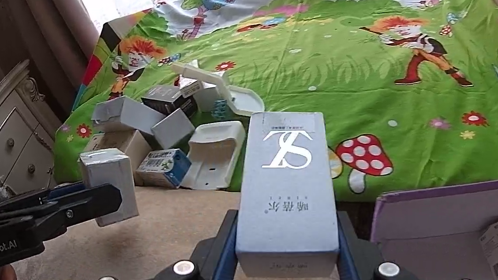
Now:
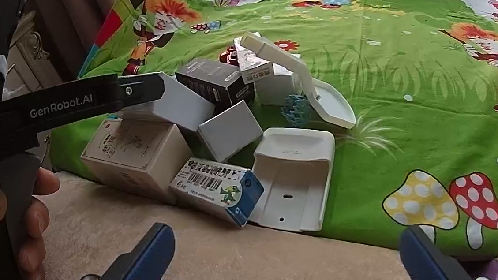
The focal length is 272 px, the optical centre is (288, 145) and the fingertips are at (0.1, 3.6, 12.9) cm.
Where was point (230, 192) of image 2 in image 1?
[166, 164]
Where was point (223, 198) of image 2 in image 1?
[162, 168]
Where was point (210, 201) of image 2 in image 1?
[155, 172]
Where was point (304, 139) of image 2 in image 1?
[220, 128]
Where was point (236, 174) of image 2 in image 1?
[171, 153]
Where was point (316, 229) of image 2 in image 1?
[226, 185]
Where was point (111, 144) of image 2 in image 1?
[97, 150]
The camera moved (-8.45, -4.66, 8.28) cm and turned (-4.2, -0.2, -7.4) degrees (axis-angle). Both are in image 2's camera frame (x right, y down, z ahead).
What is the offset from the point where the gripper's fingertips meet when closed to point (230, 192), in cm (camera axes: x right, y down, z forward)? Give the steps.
Match in image 1: (166, 164)
Lens distortion: small
Corrected for the turn = (166, 164) rotated by (4.2, 0.2, 7.4) degrees = (167, 128)
Parallax in y = 128 − 192 = -64 px
Pixels from centre = 128 − 145 = -17 px
Depth = (focal length × move down − pixels from centre × move ahead) / parallax = (272 × (-4.66) − (-17) × 8.28) / (-64) = (-1267.52 − (-140.76)) / (-64) = -1126.76 / (-64) = 17.6 cm
Right of the camera = (x − centre x) × depth / focal length = (230 − 288) × 17.6 / 272 = -3.8 cm
Down from the camera = (y − centre y) × depth / focal length = (192 − 145) × 17.6 / 272 = 3.0 cm
Offset = (right, down, depth) − fingertips = (-3.8, 3.0, 17.6) − (0.1, 3.6, 12.9) = (-3.9, -0.6, 4.7) cm
Would the fingertips close on that exact spot? no
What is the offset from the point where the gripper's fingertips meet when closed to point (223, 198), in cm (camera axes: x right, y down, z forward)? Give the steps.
Match in image 1: (162, 168)
Lens distortion: large, but it mostly cancels out here
Corrected for the turn = (162, 168) rotated by (4.2, 0.2, 7.4) degrees = (163, 132)
Parallax in y = 132 − 198 = -66 px
Pixels from centre = 132 − 145 = -13 px
Depth = (focal length × move down − pixels from centre × move ahead) / parallax = (272 × (-4.66) − (-13) × 8.28) / (-66) = (-1267.52 − (-107.64)) / (-66) = -1159.88 / (-66) = 17.6 cm
Right of the camera = (x − centre x) × depth / focal length = (223 − 288) × 17.6 / 272 = -4.2 cm
Down from the camera = (y − centre y) × depth / focal length = (198 − 145) × 17.6 / 272 = 3.4 cm
Offset = (right, down, depth) − fingertips = (-4.2, 3.4, 17.6) − (0.1, 3.6, 12.9) = (-4.3, -0.2, 4.7) cm
Would the fingertips close on that exact spot? no
